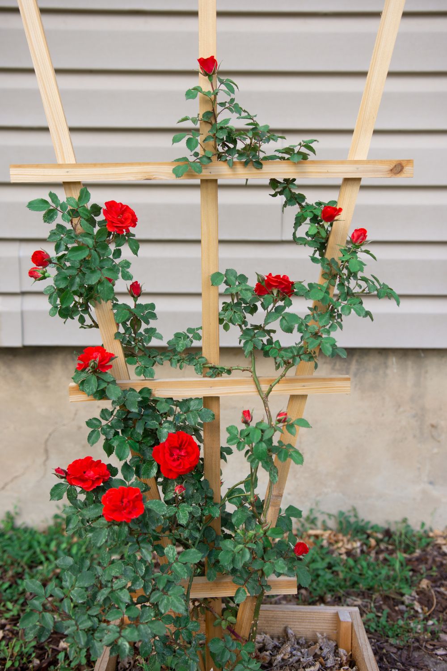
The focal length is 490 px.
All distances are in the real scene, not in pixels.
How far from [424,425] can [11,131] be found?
2370 mm

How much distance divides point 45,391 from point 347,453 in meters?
1.52

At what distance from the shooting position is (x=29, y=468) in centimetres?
246

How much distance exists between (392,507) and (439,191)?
5.11 feet

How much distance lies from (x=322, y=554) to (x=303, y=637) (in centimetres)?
66

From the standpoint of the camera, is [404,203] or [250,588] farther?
[404,203]

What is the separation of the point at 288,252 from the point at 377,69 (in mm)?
1080

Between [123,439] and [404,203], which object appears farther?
[404,203]

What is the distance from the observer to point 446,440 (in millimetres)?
2457

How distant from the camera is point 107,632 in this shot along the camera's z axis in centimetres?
113

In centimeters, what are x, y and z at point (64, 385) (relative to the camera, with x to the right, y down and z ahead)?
(-77, 24, 239)

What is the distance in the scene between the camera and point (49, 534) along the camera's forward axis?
243 cm

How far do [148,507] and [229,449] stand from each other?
36cm

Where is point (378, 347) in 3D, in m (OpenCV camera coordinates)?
(0.73, 0.06, 2.34)

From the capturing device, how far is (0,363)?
2.37m

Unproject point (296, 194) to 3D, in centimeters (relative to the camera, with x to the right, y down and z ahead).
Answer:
(20, -39, 135)

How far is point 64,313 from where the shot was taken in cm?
129

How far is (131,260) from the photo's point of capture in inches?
89.7

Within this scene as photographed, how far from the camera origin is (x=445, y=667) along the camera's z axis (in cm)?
175

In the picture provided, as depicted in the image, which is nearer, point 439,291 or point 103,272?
point 103,272

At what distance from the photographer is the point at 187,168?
121cm
